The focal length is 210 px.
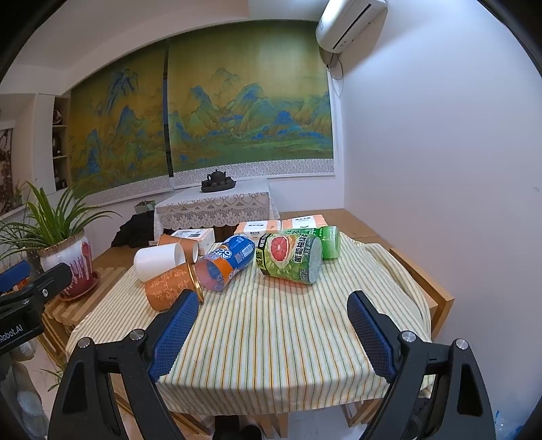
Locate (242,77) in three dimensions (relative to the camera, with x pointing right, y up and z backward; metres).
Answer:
(-0.265, 1.386, -1.445)

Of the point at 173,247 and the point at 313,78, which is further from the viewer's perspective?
the point at 313,78

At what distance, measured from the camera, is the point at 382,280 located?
0.342 meters

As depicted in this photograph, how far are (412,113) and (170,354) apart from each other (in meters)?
1.196

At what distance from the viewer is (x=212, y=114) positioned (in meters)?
1.562

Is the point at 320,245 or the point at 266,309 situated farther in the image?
the point at 320,245

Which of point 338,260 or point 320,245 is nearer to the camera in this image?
point 320,245

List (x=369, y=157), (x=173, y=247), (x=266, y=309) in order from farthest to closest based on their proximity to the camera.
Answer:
(x=369, y=157)
(x=173, y=247)
(x=266, y=309)

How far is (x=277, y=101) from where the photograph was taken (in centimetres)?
155.3

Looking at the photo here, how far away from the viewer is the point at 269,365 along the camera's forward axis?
0.211 m

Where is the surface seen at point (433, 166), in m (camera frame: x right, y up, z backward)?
(0.727, 0.306, -0.696)

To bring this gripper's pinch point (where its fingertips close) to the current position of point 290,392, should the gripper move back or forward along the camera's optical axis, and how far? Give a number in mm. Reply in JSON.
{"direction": "forward", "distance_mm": 53}

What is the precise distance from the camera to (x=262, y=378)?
0.193 meters

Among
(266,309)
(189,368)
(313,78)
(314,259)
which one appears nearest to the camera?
(189,368)

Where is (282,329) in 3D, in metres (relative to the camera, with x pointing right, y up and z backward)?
(0.013, -0.130, -0.265)

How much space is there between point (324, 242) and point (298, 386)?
26.8 cm

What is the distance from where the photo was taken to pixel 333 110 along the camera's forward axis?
62.63 inches

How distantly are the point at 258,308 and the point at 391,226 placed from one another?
114.3cm

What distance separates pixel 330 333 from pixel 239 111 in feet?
5.967

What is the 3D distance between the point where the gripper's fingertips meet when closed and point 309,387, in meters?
0.147

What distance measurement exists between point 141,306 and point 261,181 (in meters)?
1.381

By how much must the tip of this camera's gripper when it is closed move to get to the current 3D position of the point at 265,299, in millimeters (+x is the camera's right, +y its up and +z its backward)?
(-12, -70, -201)

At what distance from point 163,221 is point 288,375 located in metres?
1.229

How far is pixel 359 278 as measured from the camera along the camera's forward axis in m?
0.351

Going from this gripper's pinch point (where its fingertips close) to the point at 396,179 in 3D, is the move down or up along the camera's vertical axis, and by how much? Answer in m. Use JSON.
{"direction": "up", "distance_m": 0.357}

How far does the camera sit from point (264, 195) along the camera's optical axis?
44.81 inches

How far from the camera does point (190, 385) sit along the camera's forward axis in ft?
0.585
